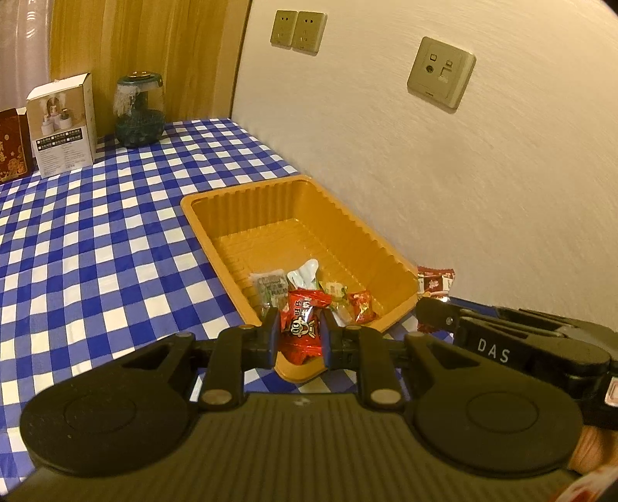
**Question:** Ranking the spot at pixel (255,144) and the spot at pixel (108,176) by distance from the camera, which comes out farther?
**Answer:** spot at pixel (255,144)

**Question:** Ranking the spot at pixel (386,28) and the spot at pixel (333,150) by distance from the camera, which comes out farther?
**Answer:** spot at pixel (333,150)

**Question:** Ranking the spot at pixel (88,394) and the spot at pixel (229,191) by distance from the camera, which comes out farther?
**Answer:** spot at pixel (229,191)

